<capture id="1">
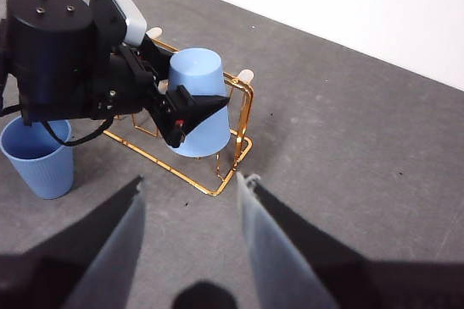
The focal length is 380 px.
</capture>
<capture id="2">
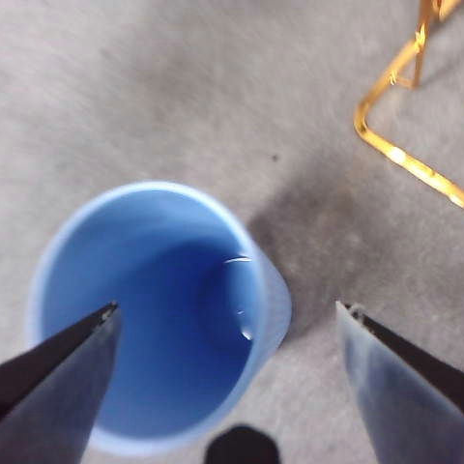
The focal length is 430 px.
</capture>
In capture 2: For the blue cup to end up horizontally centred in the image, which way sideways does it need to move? right
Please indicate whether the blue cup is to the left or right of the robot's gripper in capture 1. left
